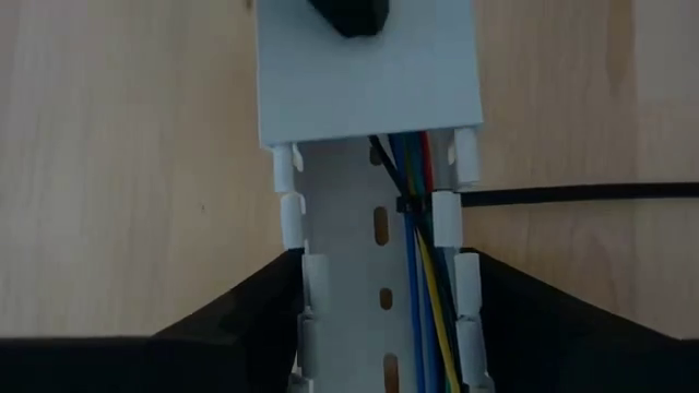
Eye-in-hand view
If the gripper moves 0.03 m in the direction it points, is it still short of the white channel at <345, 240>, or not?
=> No
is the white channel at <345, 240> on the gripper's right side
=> No
